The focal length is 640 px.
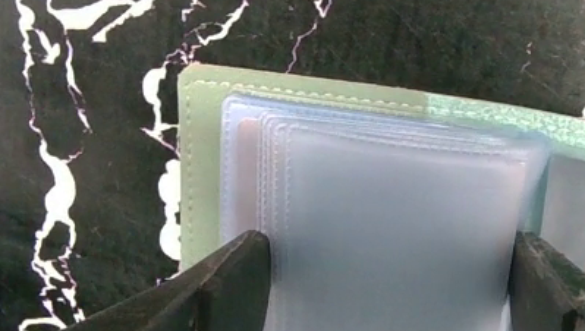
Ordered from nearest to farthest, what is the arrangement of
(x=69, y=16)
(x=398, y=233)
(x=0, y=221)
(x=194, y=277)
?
1. (x=194, y=277)
2. (x=398, y=233)
3. (x=69, y=16)
4. (x=0, y=221)

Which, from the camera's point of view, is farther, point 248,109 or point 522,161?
point 248,109

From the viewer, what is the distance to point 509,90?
13.4 cm

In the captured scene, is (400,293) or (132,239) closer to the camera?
(400,293)

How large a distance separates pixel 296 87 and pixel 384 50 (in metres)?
0.02

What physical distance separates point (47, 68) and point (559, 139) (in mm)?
127

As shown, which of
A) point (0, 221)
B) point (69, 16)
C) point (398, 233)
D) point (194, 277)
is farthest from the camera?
point (0, 221)

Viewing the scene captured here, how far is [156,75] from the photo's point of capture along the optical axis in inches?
6.44

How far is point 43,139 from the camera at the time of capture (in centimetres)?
18.2

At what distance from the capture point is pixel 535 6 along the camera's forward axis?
12.7 cm

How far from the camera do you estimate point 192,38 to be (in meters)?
0.16

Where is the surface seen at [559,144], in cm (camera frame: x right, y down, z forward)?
(5.9, -0.5, 13.2)

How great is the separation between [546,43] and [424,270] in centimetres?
5.6

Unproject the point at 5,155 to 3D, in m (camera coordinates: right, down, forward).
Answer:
(-0.075, -0.002, 0.188)

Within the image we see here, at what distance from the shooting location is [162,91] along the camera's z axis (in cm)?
16.5

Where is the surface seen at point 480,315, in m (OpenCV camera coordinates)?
(0.042, 0.034, 0.136)

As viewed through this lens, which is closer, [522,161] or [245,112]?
[522,161]

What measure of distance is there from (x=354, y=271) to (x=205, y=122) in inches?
2.06

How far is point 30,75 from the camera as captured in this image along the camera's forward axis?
0.18m

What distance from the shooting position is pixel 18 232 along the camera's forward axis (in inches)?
7.69

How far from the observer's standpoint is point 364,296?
5.70 inches
